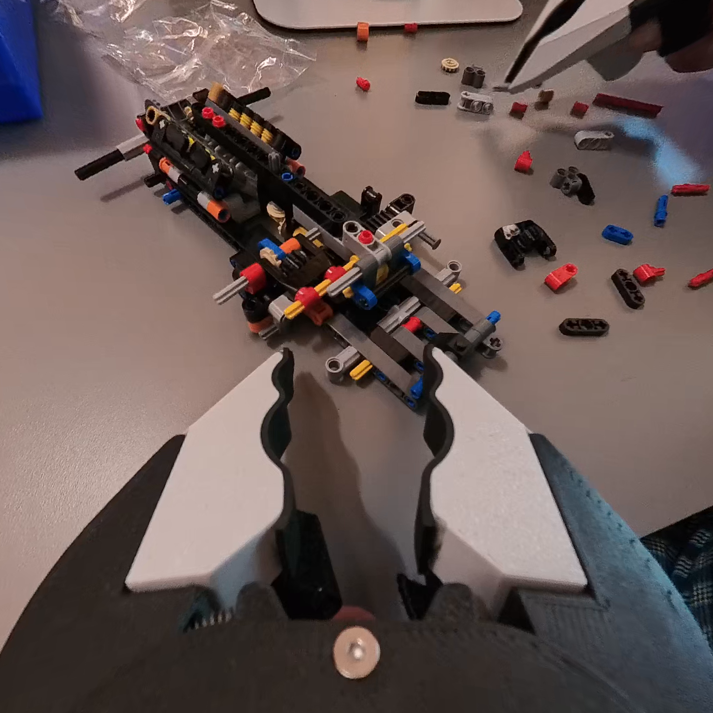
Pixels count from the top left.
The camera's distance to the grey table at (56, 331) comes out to 164 mm.
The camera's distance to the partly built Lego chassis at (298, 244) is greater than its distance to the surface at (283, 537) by 94 mm.
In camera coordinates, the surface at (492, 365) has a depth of 174 mm.
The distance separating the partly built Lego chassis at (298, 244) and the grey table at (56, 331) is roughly 111 mm.
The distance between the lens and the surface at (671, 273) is 213 mm.
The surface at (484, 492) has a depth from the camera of 74 mm.
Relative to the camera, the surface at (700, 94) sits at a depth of 314 mm.
